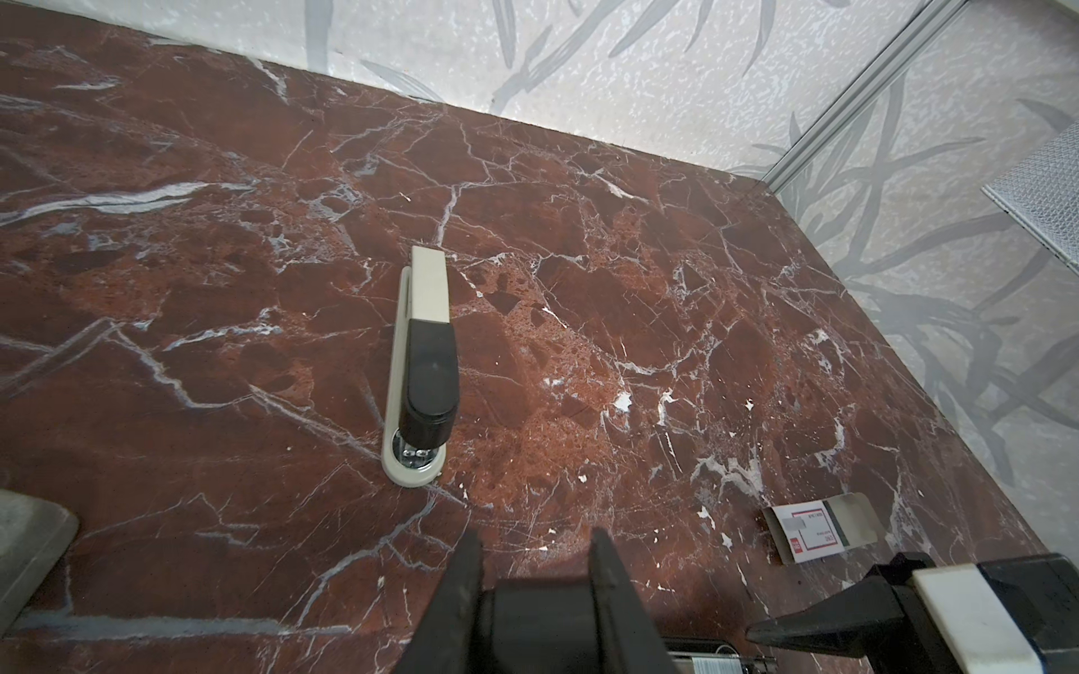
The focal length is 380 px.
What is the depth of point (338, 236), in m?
0.29
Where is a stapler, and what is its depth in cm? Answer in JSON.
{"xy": [425, 385], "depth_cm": 18.9}
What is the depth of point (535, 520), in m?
0.24
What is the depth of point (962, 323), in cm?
56.6
